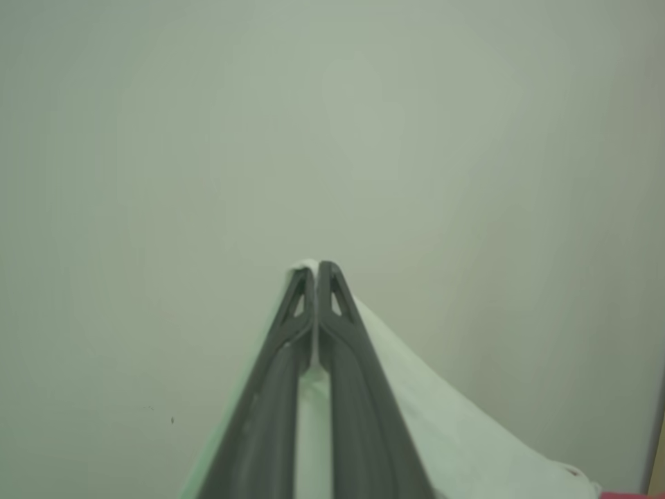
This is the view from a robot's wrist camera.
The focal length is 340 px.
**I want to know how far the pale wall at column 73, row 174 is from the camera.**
35.9cm

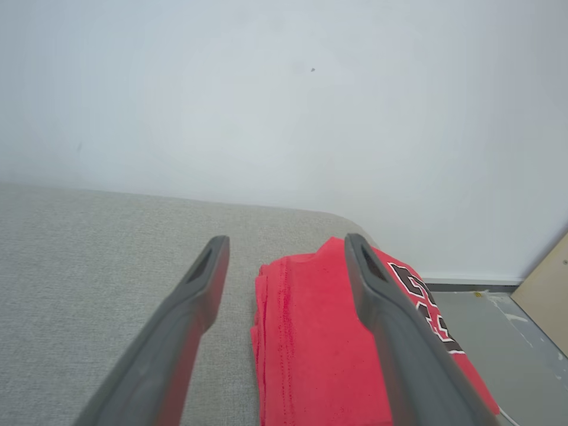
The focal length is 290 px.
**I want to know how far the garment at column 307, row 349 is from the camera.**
20.5cm

